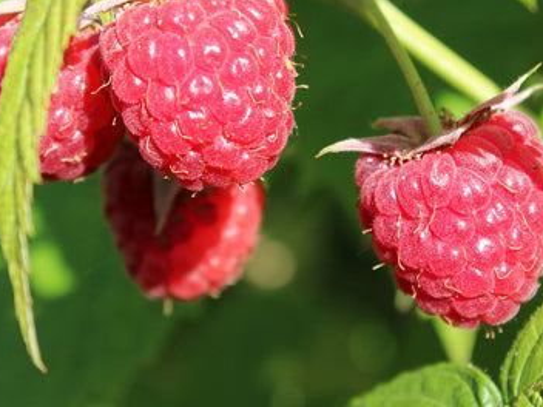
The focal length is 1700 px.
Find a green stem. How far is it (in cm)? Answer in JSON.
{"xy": [423, 51], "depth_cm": 18.8}
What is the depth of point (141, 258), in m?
0.190
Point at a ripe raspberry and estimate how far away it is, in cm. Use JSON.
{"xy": [463, 213], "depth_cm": 16.0}
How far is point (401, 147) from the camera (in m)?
0.167
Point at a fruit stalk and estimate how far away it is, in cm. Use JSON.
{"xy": [374, 10], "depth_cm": 17.6}
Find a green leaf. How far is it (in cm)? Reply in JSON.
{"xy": [31, 100], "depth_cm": 14.2}
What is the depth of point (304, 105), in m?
0.238
